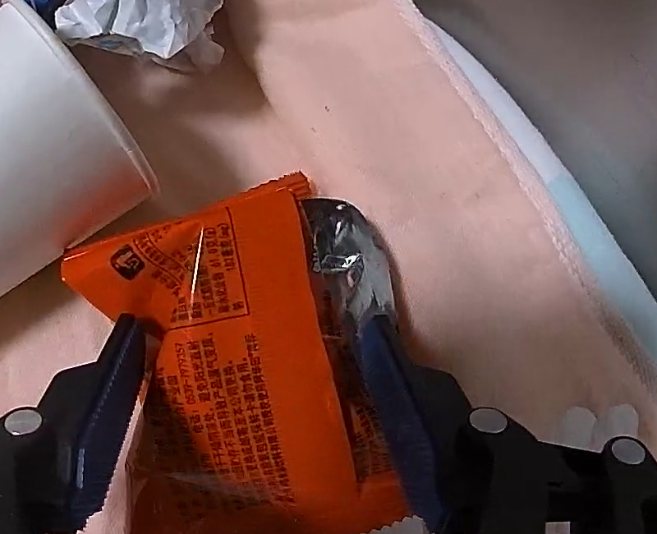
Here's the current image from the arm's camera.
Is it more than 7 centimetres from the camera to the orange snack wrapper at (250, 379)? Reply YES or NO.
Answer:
YES
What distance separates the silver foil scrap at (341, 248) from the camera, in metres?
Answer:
0.13 metres
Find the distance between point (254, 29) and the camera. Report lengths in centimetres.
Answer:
18 centimetres
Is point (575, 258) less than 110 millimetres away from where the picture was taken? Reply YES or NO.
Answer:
NO
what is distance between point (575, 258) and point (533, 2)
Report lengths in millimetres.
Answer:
87 millimetres
